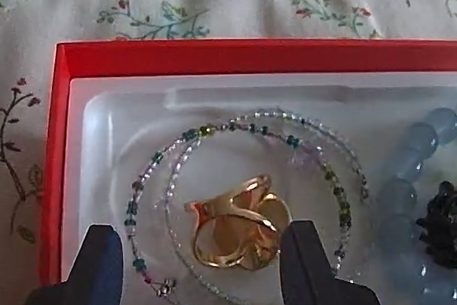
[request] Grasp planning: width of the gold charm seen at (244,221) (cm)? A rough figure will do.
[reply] Close to 3 centimeters.
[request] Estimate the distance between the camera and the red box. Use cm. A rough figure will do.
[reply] Close to 16 centimeters.
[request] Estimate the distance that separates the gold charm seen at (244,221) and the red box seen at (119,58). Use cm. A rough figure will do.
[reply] Approximately 6 centimeters.
